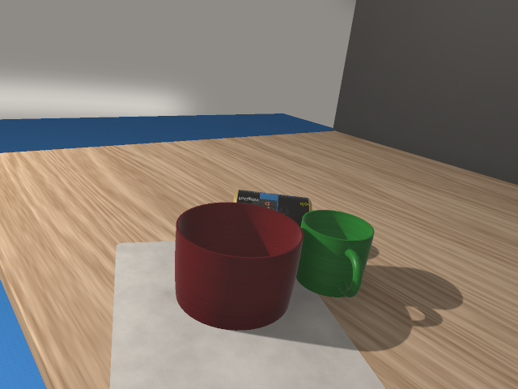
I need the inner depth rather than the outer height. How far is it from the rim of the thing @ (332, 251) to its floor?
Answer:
Approx. 0.073 metres.
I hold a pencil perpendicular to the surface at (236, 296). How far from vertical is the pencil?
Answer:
Approx. 88 degrees.
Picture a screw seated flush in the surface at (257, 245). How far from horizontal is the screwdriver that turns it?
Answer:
Approx. 3 degrees.
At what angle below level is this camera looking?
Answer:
Approx. 20 degrees.
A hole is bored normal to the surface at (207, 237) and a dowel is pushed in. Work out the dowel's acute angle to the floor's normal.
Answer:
Approx. 88 degrees.
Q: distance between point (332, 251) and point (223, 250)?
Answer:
Approx. 0.141 metres.
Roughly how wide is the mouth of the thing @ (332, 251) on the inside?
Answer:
Approx. 0.084 metres.
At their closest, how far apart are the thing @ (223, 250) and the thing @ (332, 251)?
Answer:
Approx. 0.017 metres.
